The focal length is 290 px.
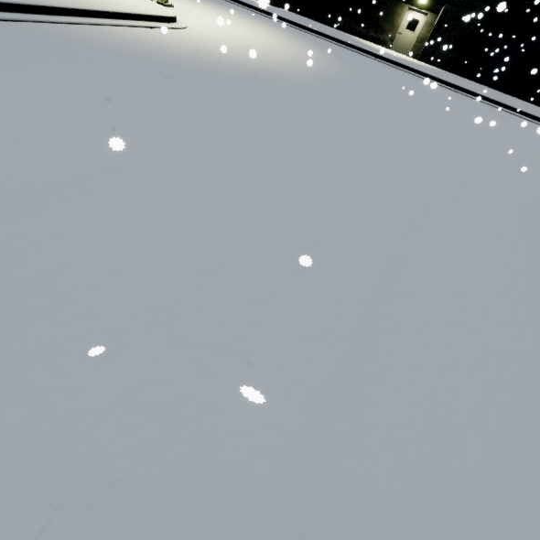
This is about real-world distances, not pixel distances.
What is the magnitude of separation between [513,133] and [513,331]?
43.8 feet

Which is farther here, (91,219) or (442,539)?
(91,219)

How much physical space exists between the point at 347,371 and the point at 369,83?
1355cm

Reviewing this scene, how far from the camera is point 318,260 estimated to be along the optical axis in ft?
11.9

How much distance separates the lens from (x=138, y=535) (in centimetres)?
159

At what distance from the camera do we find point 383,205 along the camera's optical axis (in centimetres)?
504

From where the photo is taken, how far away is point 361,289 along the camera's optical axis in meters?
3.44

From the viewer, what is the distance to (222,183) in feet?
14.1

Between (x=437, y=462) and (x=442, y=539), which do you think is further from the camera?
(x=437, y=462)

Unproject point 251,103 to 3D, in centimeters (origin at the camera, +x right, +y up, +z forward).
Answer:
(-45, 396, 709)

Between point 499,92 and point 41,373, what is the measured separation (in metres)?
27.2

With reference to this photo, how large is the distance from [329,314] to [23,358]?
2.58 metres

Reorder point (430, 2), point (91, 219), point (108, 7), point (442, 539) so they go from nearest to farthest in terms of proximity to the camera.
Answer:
point (442, 539), point (91, 219), point (108, 7), point (430, 2)

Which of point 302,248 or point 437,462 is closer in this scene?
point 437,462

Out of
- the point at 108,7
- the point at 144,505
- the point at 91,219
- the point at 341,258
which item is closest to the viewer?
the point at 144,505

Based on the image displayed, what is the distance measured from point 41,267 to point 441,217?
5.88 meters

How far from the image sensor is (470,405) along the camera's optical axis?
269cm

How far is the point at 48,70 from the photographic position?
221 inches

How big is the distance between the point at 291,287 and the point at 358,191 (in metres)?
2.86

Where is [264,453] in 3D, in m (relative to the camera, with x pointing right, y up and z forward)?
(-0.03, -1.29, 2.02)

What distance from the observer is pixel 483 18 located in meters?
20.0

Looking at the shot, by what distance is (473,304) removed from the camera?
3.75m

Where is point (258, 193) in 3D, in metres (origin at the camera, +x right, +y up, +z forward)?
(-0.17, 1.12, 4.36)
